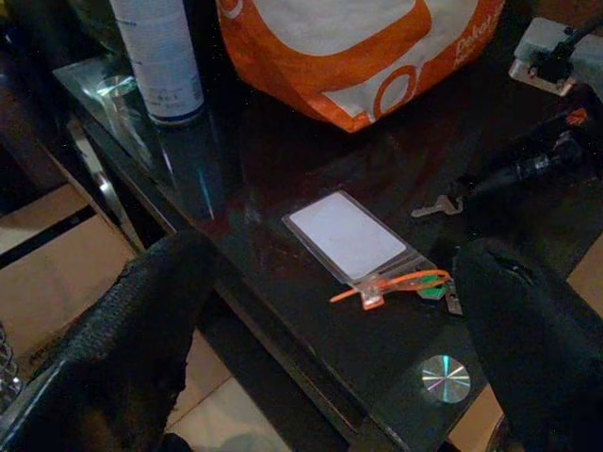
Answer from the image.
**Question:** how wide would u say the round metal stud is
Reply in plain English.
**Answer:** For the round metal stud, the width is 2.8 cm.

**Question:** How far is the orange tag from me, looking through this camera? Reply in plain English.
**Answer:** The camera's distance to the orange tag comes out to 25.6 cm.

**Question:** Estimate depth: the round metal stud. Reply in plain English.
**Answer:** The camera is separated from the round metal stud by 23.2 cm.

